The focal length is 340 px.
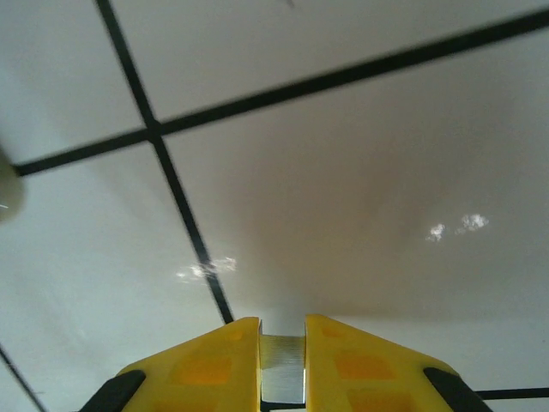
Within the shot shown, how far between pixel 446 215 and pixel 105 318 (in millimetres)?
112

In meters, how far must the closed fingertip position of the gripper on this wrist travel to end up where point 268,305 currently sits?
0.012

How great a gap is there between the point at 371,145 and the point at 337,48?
23 millimetres

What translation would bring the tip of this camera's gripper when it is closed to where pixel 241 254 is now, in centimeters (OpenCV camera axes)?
(-1.1, -2.2, 0.5)

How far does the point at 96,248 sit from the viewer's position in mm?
106

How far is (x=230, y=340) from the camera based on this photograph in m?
0.076

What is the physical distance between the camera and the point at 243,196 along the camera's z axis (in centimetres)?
9.1

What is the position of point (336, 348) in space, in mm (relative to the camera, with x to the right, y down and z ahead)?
(13, 29, 71)

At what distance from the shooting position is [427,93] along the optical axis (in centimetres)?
7.4

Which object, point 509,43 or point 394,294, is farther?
point 394,294

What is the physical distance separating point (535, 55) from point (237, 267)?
0.086 meters

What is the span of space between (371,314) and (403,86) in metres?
0.063

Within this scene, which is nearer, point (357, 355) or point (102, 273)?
point (357, 355)

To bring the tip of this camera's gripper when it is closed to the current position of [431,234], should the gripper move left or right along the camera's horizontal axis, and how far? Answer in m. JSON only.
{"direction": "right", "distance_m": 0.038}

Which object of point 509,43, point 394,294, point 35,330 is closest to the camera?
point 509,43

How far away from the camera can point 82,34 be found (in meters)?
0.081

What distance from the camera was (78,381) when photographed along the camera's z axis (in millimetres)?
133

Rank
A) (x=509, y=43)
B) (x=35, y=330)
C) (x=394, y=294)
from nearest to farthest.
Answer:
(x=509, y=43) < (x=394, y=294) < (x=35, y=330)

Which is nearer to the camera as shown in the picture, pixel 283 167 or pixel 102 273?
pixel 283 167

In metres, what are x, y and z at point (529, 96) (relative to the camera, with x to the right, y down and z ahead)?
(0.054, -0.024, 0.071)

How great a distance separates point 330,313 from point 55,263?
0.091 meters

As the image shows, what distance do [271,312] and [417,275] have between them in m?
0.044

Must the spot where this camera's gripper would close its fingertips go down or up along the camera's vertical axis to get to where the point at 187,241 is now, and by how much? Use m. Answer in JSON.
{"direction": "up", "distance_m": 0.025}

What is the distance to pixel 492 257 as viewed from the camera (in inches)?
3.37

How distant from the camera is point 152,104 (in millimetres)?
85

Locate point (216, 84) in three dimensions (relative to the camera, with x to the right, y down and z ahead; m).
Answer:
(-0.014, -0.030, 0.080)

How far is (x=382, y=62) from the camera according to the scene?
7.3 centimetres
